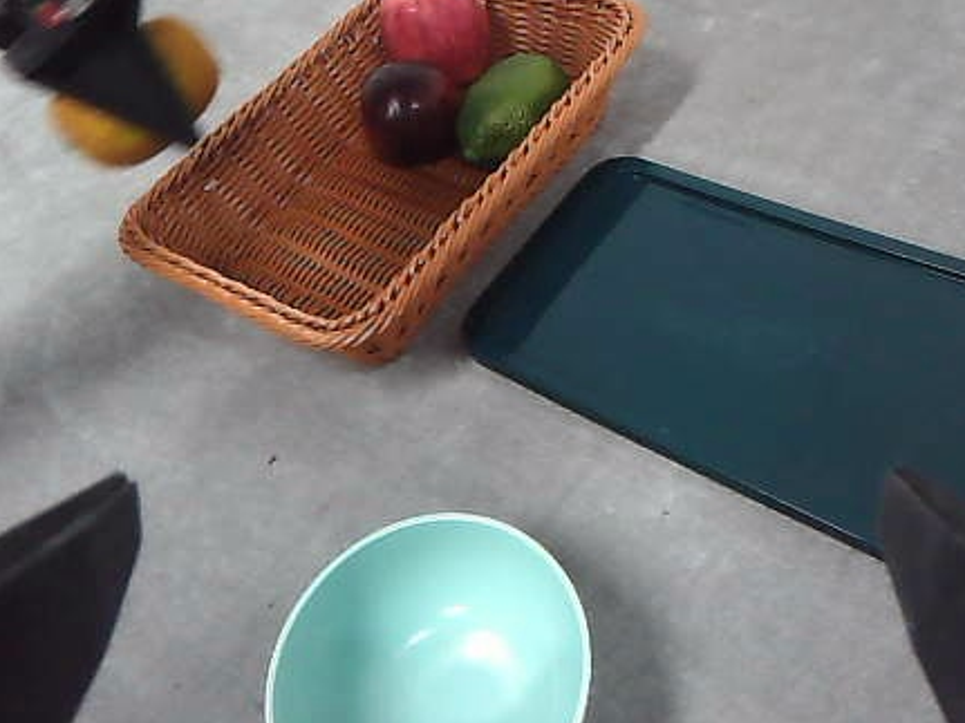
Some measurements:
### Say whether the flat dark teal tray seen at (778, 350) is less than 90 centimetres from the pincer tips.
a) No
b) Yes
b

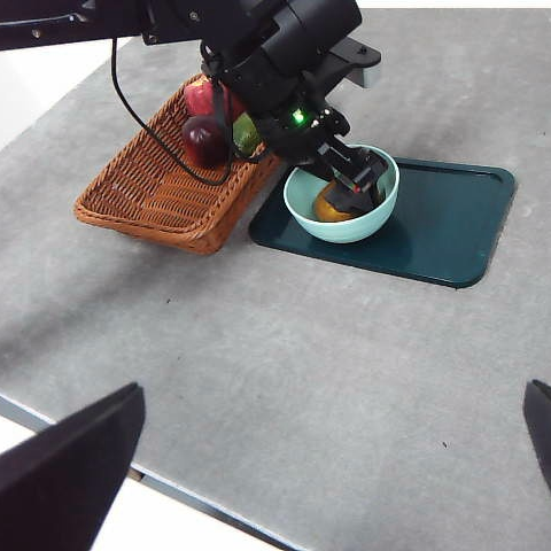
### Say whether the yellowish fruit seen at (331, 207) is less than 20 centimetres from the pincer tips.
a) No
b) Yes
a

